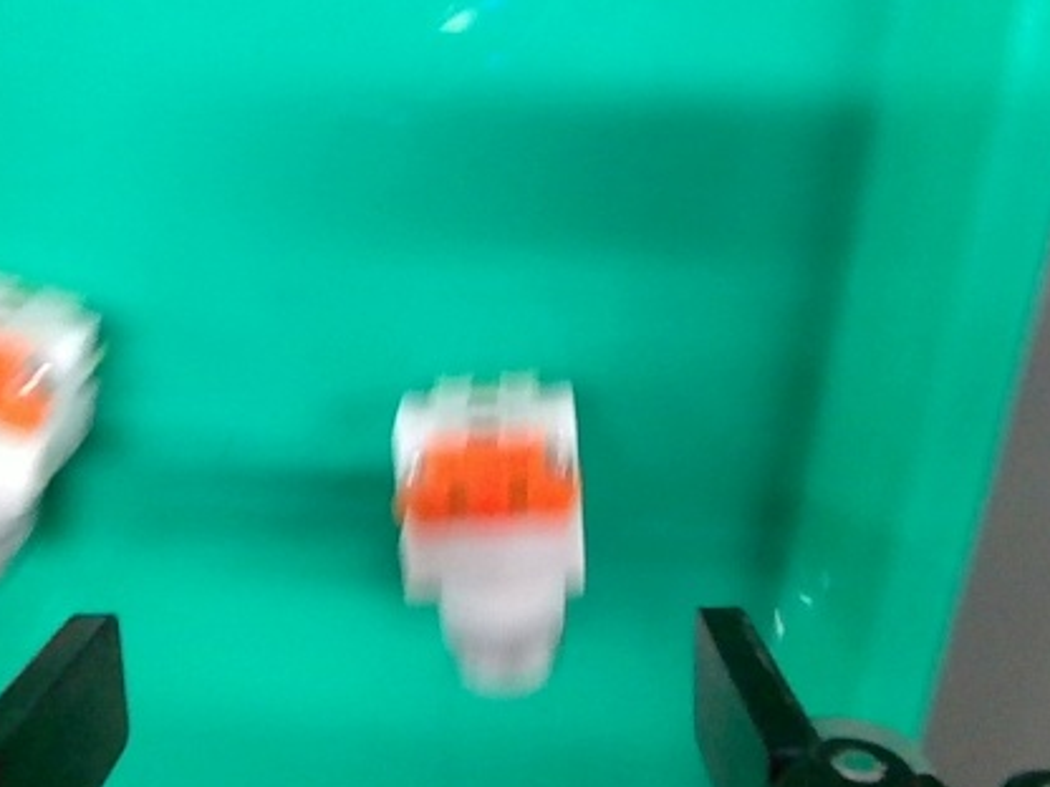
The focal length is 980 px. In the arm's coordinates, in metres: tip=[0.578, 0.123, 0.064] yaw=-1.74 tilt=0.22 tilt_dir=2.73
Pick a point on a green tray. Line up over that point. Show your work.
Green tray: at (1023, 195)
Spot straight below the gripper: (433, 556)
Error right in the picture ≈ 0.107 m
Error up in the picture ≈ 0.073 m
Picture right, in the arm's axes = (cos(yaw), sin(yaw)) = (cos(-1.74), sin(-1.74)) = (-0.168, -0.986)
Picture up, in the arm's axes = (-sin(yaw), cos(yaw)) = (0.986, -0.168)
Move = error right × picture right + error up × picture up = 0.107 × (-0.168, -0.986) + 0.073 × (0.986, -0.168) = (0.054, -0.118) m
Goal = tip + move = (0.578, 0.123) + (0.054, -0.118) = (0.632, 0.005) m
Distance to move = √(0.054² + (-0.118)²) = 0.130 m
Lined up before the move (within 0.02 m)? 0.130 ≥ 0.02, so no
